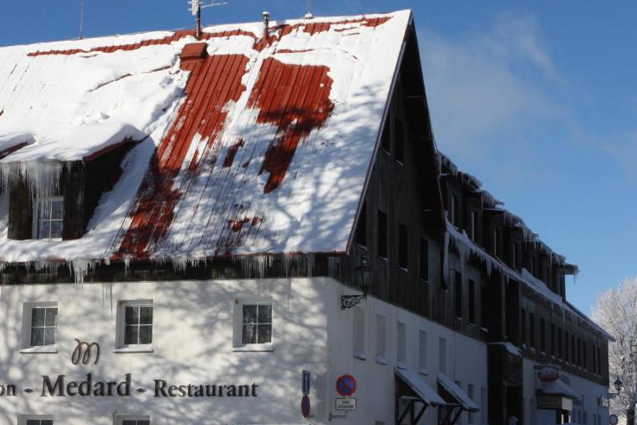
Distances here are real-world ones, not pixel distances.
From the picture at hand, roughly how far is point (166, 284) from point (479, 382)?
1655 centimetres

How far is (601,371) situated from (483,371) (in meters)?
29.5

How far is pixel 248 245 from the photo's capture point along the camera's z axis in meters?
24.0

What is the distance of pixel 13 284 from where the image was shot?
26.1m

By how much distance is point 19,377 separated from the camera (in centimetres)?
2577

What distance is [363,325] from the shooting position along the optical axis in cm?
2660

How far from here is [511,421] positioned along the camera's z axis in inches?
1612

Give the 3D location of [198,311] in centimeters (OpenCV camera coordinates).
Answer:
(-255, 210, 2486)

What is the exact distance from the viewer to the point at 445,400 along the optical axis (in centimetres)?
3272

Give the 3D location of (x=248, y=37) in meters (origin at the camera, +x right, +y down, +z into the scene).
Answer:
(-1.83, -4.56, 30.70)

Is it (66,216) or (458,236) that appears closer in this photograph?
(66,216)

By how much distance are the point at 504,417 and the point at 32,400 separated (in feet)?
63.0

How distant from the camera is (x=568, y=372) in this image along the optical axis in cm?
5640

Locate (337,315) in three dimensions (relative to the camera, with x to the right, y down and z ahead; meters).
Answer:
(0.40, 2.15, 24.62)

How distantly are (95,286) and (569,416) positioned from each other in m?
34.6

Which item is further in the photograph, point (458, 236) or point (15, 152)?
point (458, 236)

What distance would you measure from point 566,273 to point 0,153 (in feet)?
127

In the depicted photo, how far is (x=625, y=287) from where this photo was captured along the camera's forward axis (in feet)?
260

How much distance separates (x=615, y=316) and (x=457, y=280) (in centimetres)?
4494

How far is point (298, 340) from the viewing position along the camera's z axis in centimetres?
2415
